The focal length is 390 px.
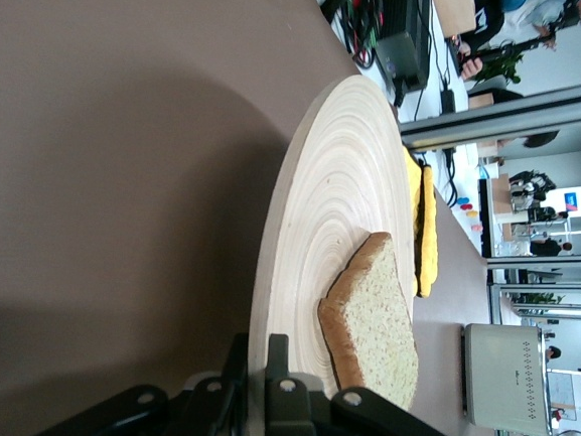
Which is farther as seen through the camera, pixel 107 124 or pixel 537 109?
pixel 537 109

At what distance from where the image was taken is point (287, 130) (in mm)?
347

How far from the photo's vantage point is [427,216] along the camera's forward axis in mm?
659

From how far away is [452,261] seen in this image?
1000 mm

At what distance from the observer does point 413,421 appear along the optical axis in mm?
101

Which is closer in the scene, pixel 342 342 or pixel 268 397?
pixel 268 397

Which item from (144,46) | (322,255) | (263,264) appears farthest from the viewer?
(322,255)

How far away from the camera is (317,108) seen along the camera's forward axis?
196 mm

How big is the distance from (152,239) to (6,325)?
0.079 metres

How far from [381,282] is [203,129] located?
0.178 metres

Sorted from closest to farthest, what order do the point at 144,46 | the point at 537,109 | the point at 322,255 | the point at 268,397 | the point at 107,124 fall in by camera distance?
the point at 268,397 → the point at 107,124 → the point at 144,46 → the point at 322,255 → the point at 537,109

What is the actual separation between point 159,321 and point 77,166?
9.1cm

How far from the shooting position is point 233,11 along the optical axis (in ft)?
0.969

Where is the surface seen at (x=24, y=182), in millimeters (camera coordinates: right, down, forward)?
(-111, -15, 159)

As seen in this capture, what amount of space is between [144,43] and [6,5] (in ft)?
0.229

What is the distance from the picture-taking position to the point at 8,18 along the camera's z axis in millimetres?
160

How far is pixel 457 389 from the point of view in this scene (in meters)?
0.914

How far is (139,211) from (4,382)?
0.095 metres

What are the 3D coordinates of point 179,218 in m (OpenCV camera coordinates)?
(-0.066, 0.000, 0.230)

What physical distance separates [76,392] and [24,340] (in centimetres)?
3.4

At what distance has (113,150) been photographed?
0.645 feet

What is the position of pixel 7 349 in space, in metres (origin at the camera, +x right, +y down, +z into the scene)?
(-0.110, 0.051, 0.148)

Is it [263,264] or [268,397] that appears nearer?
[268,397]
